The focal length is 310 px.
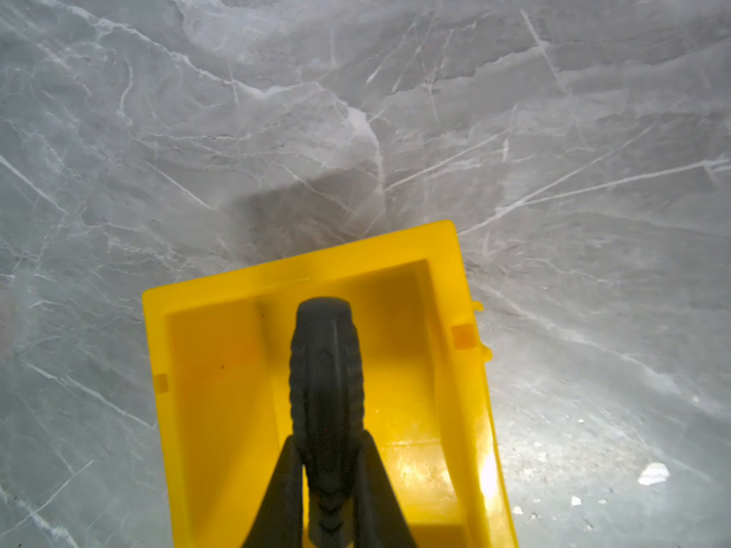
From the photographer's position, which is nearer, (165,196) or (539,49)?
(539,49)

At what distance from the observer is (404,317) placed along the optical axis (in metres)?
0.173

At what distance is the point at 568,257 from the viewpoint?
166 mm

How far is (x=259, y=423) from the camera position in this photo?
6.17 inches

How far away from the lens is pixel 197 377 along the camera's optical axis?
0.399 feet

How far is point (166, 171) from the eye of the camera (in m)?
0.201

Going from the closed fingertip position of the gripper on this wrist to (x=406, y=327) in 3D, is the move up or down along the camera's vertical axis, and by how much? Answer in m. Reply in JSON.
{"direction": "up", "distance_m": 0.023}

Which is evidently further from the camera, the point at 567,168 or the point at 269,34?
the point at 269,34

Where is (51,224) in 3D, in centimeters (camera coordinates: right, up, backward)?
(-24.2, 3.5, -21.4)

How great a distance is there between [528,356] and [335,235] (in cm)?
12.0

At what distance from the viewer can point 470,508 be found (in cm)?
10.1

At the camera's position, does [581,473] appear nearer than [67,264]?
Yes

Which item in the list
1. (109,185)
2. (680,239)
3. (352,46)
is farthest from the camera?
(109,185)

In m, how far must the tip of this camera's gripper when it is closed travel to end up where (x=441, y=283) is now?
0.059

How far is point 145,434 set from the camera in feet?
0.635

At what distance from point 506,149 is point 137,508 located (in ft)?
1.020

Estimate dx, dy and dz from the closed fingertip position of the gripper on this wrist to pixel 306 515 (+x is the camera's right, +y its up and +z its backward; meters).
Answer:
(-0.011, -0.026, -0.010)

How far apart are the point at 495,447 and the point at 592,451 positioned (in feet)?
0.336

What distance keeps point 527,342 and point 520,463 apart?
0.057 m

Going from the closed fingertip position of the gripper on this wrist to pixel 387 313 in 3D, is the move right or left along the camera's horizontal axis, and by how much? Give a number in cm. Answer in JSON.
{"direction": "right", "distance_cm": 2.1}

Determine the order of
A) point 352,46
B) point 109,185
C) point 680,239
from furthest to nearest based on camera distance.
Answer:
point 109,185 → point 352,46 → point 680,239

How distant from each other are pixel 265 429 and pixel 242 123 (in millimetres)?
176

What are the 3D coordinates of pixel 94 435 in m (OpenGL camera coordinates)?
(-0.192, -0.107, -0.199)

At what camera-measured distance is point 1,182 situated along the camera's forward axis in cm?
22.3

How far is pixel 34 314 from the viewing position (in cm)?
21.2

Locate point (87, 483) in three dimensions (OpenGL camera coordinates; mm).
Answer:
(-196, -139, -198)

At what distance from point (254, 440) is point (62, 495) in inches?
7.25
